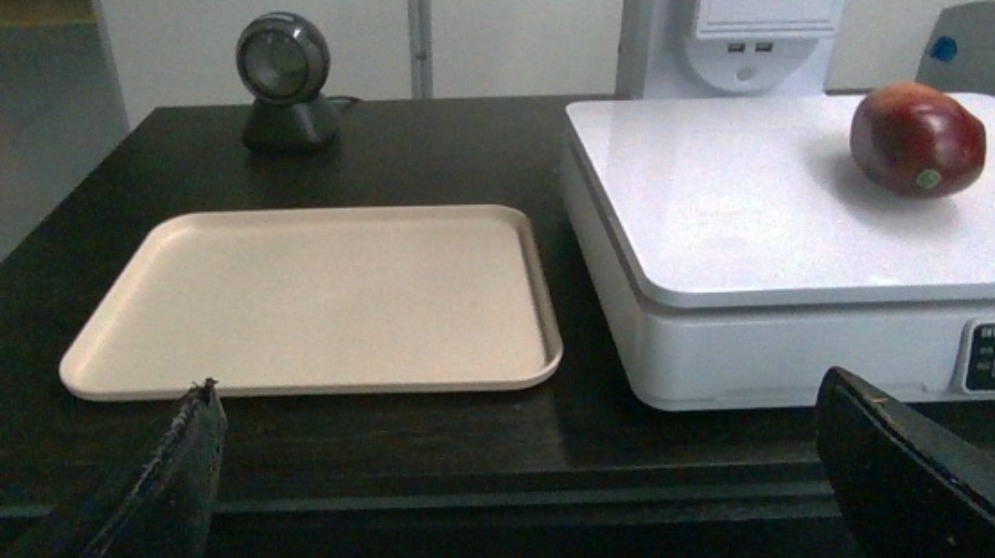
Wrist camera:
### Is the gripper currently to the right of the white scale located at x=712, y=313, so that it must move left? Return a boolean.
False

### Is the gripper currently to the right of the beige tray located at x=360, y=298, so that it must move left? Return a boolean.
True

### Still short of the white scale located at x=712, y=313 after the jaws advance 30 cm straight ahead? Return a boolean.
False

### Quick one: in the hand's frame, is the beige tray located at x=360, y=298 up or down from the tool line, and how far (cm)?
You'd move 21.7 cm down.

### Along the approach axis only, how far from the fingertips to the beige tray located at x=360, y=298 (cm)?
Roughly 34.6 cm ahead of the tips.

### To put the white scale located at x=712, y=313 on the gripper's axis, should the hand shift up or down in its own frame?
Move down.

